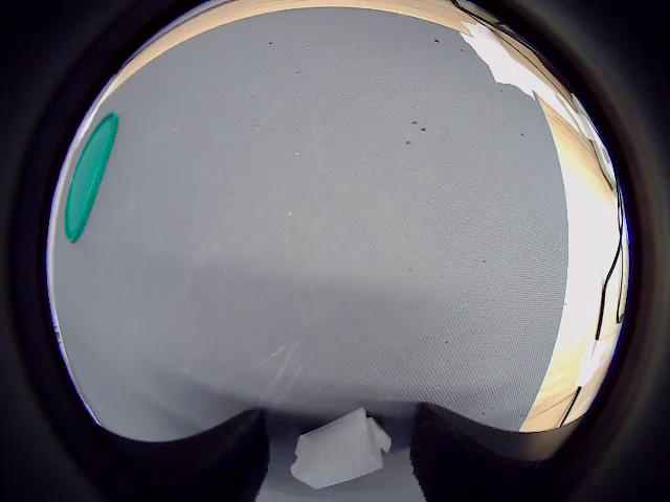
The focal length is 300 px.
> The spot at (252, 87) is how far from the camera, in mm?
82 mm
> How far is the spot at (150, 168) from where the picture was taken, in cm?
8.2 cm
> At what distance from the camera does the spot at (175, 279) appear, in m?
0.081 m
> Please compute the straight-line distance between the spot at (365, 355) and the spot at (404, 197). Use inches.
1.8 in
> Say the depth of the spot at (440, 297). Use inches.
3.1 in
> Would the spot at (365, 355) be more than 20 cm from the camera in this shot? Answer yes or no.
No
